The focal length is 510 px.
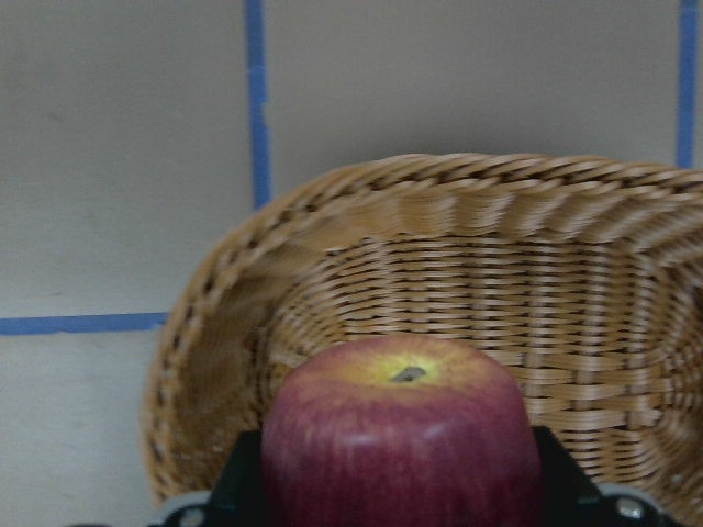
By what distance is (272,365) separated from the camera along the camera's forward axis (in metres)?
0.279

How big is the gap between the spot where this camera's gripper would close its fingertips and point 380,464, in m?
0.046

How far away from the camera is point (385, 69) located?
271 mm

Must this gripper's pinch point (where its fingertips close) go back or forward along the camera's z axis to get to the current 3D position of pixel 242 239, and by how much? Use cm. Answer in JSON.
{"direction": "forward", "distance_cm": 5.4}

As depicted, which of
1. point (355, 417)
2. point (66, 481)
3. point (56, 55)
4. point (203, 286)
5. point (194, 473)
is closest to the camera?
point (355, 417)

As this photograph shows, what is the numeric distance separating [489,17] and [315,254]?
15.6cm

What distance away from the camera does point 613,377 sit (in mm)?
287

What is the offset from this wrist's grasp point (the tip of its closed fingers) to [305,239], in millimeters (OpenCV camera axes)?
(-35, -69, 75)

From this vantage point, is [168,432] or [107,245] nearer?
[168,432]

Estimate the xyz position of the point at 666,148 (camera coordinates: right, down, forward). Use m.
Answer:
(0.173, -0.063, 0.284)

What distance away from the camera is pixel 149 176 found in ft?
0.903

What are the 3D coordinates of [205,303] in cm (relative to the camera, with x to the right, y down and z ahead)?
(-6.4, 1.8, 21.2)

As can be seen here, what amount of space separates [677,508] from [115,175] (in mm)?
362

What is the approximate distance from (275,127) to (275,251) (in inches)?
3.38

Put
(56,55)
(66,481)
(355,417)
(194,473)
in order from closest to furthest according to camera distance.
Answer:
(355,417) < (194,473) < (56,55) < (66,481)

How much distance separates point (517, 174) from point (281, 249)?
108 mm

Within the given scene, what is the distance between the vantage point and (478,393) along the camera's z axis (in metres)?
0.131

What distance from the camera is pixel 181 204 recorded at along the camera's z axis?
278 mm

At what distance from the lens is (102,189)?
0.276 metres

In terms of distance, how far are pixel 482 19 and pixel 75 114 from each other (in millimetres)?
223

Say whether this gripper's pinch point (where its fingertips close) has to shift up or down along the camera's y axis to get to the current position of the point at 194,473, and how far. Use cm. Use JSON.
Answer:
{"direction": "down", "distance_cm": 3.9}

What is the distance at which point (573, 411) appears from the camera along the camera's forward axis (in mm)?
287

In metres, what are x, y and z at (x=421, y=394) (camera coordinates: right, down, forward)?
(0.016, 0.034, 0.129)

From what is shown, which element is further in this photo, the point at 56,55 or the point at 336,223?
the point at 56,55

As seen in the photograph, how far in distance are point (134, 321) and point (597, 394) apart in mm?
264

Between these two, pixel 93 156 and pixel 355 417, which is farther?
pixel 93 156

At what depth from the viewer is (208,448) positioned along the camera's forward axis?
24.5 centimetres
